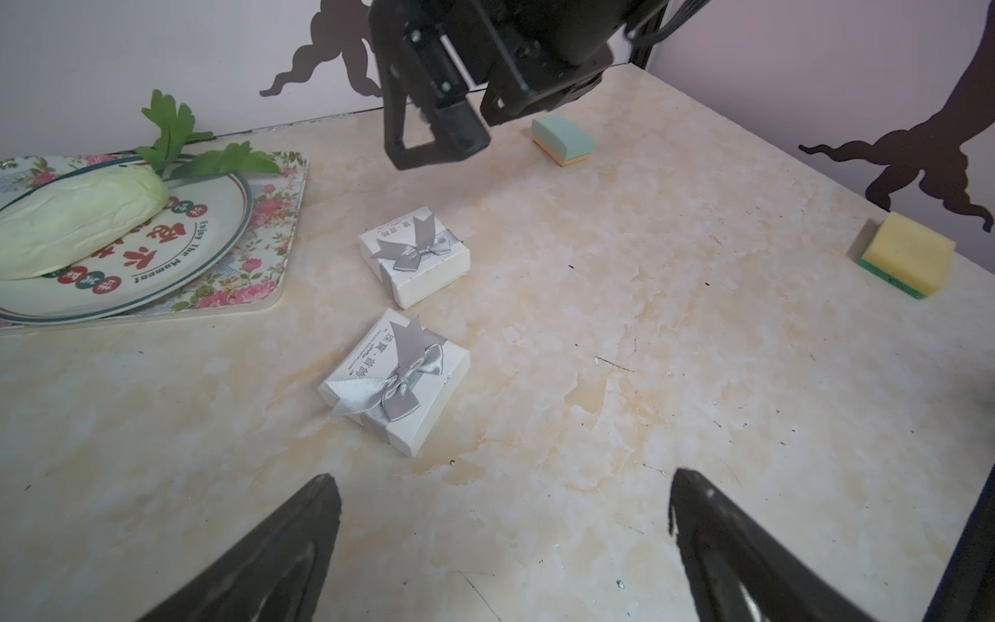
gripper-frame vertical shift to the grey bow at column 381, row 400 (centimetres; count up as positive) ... -6.9
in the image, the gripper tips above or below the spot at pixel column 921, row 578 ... above
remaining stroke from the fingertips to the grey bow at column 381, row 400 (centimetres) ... 11.0
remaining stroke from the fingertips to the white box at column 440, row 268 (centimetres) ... 22.4
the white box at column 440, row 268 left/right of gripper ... left
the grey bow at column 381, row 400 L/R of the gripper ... left
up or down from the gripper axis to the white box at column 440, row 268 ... down
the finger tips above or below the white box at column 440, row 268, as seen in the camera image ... below
